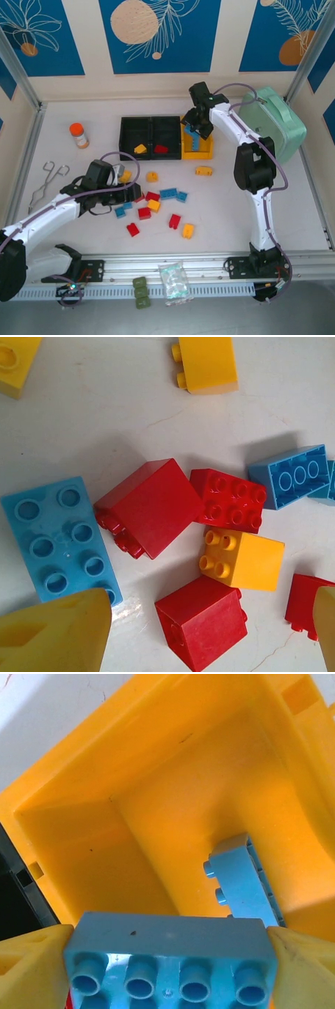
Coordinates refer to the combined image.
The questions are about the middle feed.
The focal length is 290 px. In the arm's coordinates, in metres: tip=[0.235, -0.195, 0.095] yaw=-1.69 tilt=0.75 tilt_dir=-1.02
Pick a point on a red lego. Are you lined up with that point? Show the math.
Red lego: at (200, 622)
Spot straight below the gripper: (125, 559)
Gap right in the picture ≈ 0.029 m
Gap up in the picture ≈ -0.032 m
Picture right, in the arm's axes = (cos(yaw), sin(yaw)) = (cos(-1.69), sin(-1.69)) = (-0.119, -0.993)
Picture up, in the arm's axes = (-sin(yaw), cos(yaw)) = (0.993, -0.119)
Move = gap right × picture right + gap up × picture up = 0.029 × (-0.119, -0.993) + (-0.032) × (0.993, -0.119) = (-0.035, -0.025) m
Target = tip + move = (0.235, -0.195) + (-0.035, -0.025) = (0.200, -0.220) m
Distance to move = √((-0.035)² + (-0.025)²) = 0.043 m
Lined up (within 0.02 m)? 0.043 ≥ 0.02, so no
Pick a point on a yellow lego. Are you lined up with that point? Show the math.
Yellow lego: at (243, 558)
Spot straight below the gripper: (125, 559)
Gap right in the picture ≈ 0.058 m
Gap up in the picture ≈ -0.002 m
Picture right, in the arm's axes = (cos(yaw), sin(yaw)) = (cos(-1.69), sin(-1.69)) = (-0.119, -0.993)
Picture up, in the arm's axes = (-sin(yaw), cos(yaw)) = (0.993, -0.119)
Move = gap right × picture right + gap up × picture up = 0.058 × (-0.119, -0.993) + (-0.002) × (0.993, -0.119) = (-0.009, -0.057) m
Target = tip + move = (0.235, -0.195) + (-0.009, -0.057) = (0.226, -0.252) m
Distance to move = √((-0.009)² + (-0.057)²) = 0.058 m
Lined up (within 0.02 m)? 0.058 ≥ 0.02, so no
